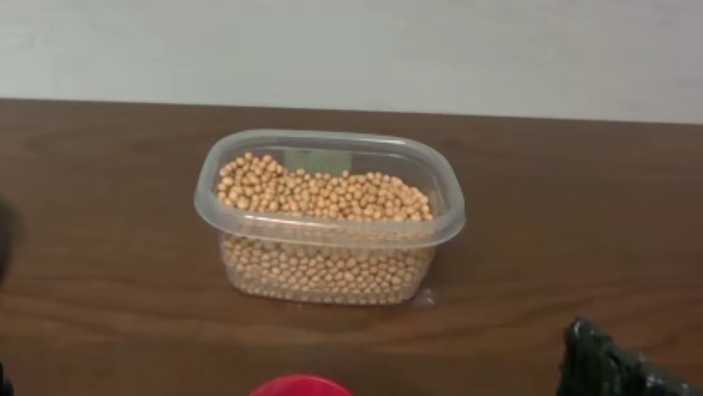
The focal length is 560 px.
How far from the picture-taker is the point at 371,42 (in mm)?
588

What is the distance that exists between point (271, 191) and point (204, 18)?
27.8 cm

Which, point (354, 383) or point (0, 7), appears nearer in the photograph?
point (354, 383)

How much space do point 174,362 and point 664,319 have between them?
30.5cm

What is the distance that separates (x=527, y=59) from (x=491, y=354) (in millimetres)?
381

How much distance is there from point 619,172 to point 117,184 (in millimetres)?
458

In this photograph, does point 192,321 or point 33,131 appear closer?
point 192,321

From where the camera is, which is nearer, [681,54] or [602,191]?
[602,191]

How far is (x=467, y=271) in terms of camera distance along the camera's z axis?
1.316 feet

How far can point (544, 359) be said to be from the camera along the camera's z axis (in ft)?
1.11

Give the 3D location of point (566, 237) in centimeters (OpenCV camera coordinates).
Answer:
(16.2, 3.0, 45.2)

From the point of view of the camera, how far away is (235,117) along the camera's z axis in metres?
0.58

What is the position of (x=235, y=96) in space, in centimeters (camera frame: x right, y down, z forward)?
(-12.9, -11.1, 60.1)

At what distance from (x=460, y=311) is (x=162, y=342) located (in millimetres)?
185

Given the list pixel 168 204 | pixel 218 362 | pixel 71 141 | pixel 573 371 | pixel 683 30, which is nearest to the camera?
pixel 573 371

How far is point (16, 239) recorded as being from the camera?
37.2 centimetres

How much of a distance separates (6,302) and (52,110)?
1.008 feet

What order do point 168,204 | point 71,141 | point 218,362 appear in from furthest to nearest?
1. point 71,141
2. point 168,204
3. point 218,362

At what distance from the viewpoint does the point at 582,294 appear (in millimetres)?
393

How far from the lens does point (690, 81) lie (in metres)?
0.65

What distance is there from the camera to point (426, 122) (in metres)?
0.62

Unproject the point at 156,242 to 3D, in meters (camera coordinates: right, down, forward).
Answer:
(-0.142, 0.032, 0.389)

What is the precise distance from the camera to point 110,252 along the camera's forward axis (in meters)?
0.37
